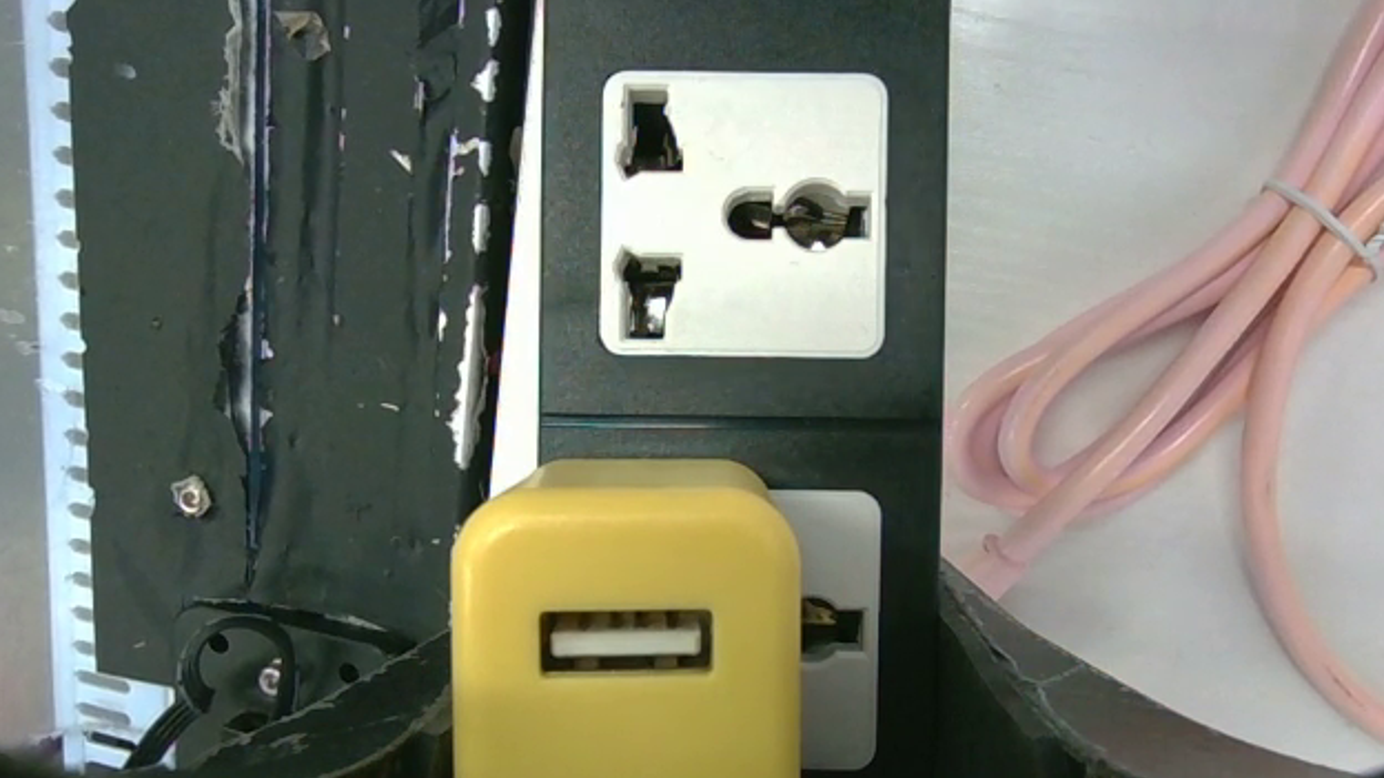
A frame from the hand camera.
Suppose the gripper picks items starting from the bottom of the frame and working up. Which of the socket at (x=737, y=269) or the yellow adapter does it pick first?
The yellow adapter
In a y-up frame laid over the photo, is the y component of the offset vector from the black power strip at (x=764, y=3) toward the socket negative or positive?
Negative
If a photographer sorted just the yellow adapter and the socket into near and far layers, would the yellow adapter go in the foreground or the background?
The foreground
If a second camera were placed far out along the first camera's view direction, facing back at it, which object would it see as closer, the yellow adapter or the black power strip?
The black power strip
